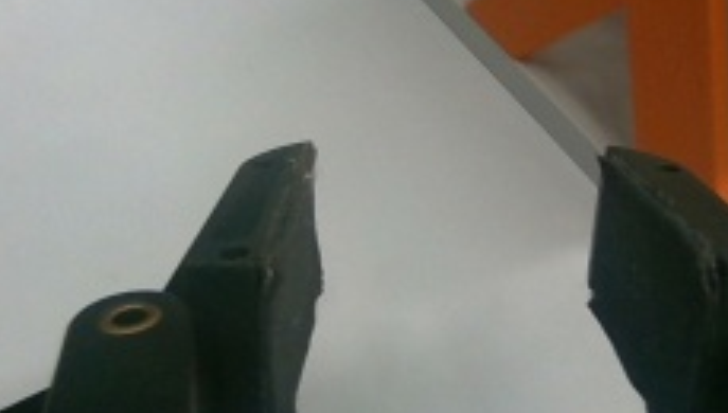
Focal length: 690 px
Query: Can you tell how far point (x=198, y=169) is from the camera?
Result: ~22.4 centimetres
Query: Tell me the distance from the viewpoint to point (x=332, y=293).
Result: ~19.8 centimetres
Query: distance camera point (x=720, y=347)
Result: ~7.6 centimetres
